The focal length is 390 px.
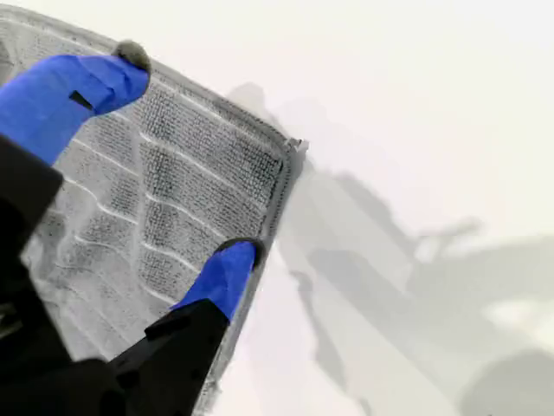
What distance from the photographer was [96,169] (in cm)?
20.8

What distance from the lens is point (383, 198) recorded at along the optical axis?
0.14 meters

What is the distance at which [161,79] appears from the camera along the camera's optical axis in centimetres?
16.9

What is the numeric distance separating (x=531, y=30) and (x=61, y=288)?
28.0 cm

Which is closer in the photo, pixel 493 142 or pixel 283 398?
pixel 493 142

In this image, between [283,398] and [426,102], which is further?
[283,398]

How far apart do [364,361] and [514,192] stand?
0.286 ft

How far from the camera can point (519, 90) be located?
113 millimetres

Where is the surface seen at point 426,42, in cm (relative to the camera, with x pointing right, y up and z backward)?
(4.5, 5.1, -12.1)

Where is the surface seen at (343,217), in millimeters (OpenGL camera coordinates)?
(24, -4, -150)

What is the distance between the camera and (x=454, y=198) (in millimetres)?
130

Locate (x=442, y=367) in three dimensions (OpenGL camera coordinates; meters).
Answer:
(0.060, -0.059, -0.145)

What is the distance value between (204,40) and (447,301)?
135 mm

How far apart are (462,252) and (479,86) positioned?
0.05m

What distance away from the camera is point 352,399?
0.550ft

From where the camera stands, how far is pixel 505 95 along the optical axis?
0.12 metres

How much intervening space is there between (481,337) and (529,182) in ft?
0.18

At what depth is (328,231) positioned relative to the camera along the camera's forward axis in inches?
6.09

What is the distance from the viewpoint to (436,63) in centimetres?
12.1

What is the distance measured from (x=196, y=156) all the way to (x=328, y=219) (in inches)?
2.53
